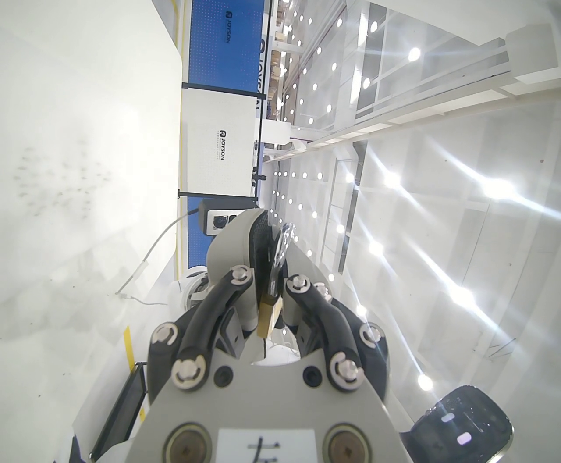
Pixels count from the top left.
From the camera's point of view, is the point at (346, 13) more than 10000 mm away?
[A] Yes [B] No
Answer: B
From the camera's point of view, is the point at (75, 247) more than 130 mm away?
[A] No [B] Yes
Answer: B
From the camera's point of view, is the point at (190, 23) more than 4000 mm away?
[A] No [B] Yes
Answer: A
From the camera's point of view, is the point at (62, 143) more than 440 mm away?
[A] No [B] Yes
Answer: A
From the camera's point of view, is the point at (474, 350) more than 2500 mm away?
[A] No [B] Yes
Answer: B
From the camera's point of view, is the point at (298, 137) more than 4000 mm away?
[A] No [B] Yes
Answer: B
